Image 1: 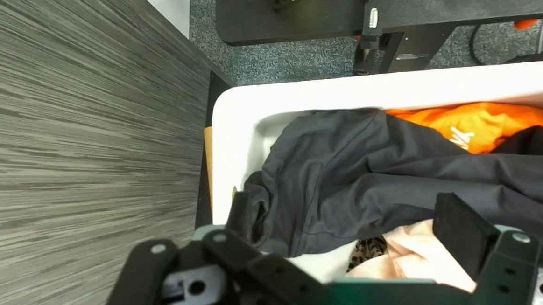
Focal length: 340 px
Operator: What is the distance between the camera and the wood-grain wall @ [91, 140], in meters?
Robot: 0.520m
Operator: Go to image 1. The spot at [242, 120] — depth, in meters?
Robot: 0.367m
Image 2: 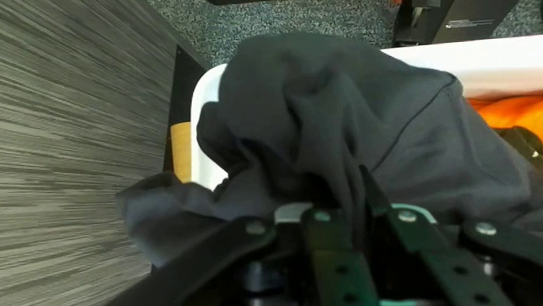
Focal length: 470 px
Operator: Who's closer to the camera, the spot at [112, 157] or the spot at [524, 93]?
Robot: the spot at [524, 93]
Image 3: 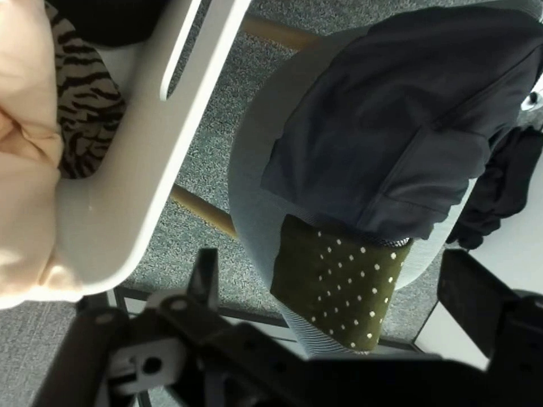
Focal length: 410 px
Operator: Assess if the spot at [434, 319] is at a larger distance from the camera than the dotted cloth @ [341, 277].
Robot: yes
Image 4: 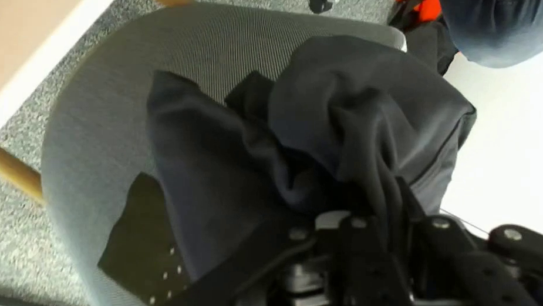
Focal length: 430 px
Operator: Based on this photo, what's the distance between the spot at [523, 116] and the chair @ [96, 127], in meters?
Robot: 1.420m
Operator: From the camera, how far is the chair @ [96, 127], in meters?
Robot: 0.478m
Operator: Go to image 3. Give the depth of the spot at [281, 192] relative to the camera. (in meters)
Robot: 0.327m
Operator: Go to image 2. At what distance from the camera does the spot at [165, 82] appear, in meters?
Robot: 0.870m
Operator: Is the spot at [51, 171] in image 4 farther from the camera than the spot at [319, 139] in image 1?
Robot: yes
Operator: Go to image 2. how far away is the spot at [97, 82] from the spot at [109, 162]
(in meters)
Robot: 0.123m
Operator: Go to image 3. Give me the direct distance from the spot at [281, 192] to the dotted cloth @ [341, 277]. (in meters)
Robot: 0.080m
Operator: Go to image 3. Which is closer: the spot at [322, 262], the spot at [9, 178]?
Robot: the spot at [9, 178]
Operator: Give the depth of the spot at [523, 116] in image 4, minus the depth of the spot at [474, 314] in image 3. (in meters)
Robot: 1.285m
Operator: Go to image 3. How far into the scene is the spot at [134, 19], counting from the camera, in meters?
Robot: 0.267m
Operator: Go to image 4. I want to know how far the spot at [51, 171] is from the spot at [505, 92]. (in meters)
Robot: 1.465m
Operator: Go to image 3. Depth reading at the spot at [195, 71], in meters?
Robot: 0.187m
